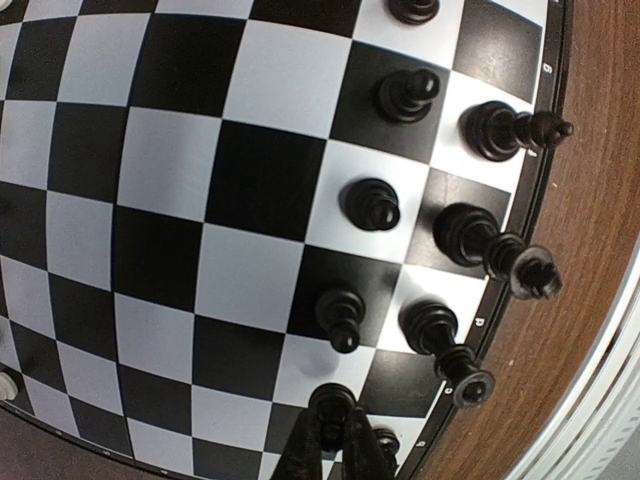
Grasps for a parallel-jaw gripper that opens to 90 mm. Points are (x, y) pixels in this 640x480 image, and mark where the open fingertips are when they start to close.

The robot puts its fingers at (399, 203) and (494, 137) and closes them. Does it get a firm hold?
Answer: No

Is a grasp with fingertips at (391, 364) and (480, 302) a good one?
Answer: Yes

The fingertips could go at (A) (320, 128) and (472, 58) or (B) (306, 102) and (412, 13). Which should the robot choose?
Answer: A

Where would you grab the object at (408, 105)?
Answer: [[370, 48], [434, 150]]

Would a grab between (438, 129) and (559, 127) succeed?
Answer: Yes

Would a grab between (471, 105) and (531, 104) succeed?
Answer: Yes

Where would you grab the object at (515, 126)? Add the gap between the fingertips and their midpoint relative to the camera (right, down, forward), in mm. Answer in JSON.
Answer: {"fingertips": [[492, 187], [511, 72]], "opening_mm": 36, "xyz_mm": [51, -36, 85]}

